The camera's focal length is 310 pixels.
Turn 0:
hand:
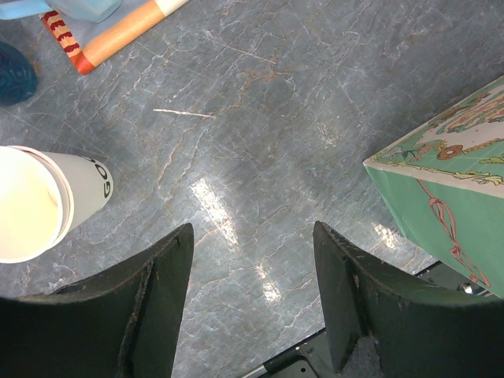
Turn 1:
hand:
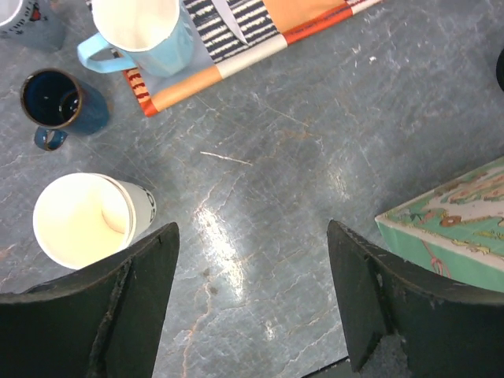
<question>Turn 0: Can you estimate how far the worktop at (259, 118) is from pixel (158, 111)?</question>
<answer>~11.4 cm</answer>
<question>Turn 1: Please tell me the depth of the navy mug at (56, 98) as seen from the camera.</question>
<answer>~36.3 cm</answer>
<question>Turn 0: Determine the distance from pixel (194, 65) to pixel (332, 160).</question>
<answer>~18.8 cm</answer>
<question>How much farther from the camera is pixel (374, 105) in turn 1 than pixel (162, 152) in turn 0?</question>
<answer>5.5 cm</answer>
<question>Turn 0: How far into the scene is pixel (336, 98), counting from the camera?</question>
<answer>~34.9 cm</answer>
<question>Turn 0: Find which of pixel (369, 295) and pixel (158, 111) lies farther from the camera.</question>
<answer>pixel (158, 111)</answer>
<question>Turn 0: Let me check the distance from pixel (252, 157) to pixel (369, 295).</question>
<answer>~28.7 cm</answer>
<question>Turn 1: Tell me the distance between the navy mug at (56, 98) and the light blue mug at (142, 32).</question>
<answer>~15.7 cm</answer>
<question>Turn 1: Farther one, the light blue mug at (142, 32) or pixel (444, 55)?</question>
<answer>pixel (444, 55)</answer>
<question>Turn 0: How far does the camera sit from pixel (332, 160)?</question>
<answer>~35.9 cm</answer>
